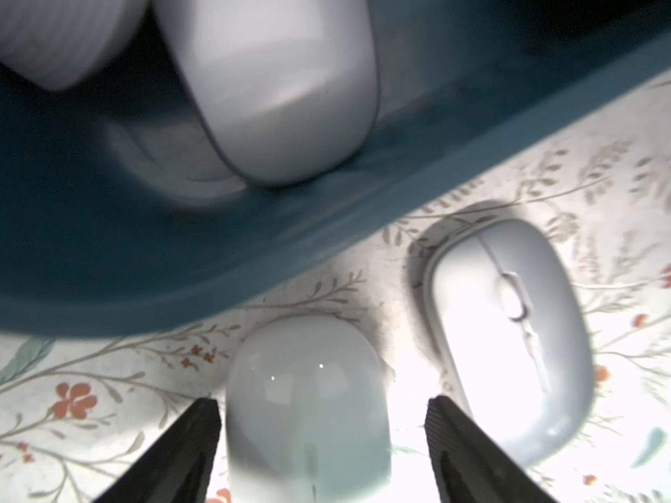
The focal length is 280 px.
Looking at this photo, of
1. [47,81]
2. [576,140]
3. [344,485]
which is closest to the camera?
[47,81]

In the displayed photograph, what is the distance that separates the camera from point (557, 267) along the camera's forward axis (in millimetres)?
111

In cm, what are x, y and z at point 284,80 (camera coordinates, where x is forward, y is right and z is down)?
(7.6, -1.4, -4.4)

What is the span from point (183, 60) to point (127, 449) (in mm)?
132

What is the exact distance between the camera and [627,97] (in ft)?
0.42

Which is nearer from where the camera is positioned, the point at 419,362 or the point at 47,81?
the point at 47,81

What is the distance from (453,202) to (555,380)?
2.89 inches

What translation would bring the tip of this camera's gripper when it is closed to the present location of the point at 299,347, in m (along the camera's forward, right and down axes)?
(0.001, -0.007, -0.019)

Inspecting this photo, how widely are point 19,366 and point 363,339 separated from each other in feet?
0.41

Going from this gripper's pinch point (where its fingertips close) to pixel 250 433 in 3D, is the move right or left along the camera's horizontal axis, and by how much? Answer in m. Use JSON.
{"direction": "left", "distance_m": 0.021}

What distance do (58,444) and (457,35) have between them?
0.677ft

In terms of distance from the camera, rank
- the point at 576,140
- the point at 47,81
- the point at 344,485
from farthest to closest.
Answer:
the point at 576,140 > the point at 344,485 > the point at 47,81

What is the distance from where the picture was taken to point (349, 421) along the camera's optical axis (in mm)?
93

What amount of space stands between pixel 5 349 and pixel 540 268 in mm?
194

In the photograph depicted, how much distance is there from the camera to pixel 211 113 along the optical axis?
7.5cm

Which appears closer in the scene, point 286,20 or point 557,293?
point 286,20

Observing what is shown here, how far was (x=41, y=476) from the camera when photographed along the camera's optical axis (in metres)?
0.10

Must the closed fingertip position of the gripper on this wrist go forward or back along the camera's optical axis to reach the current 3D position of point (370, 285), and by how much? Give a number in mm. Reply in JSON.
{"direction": "forward", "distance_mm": 22}

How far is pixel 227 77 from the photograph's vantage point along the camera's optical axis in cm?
7.3

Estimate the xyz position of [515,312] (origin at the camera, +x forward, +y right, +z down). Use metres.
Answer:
(0.106, 0.064, 0.021)

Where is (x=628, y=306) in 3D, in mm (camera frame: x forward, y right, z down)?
(147, 143, 25)

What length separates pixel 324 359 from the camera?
0.316ft

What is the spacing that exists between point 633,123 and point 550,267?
0.259 ft

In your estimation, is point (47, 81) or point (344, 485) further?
point (344, 485)

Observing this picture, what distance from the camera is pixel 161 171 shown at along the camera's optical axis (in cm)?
9.2

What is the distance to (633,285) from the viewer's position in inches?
5.75

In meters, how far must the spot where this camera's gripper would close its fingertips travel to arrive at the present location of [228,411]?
0.03
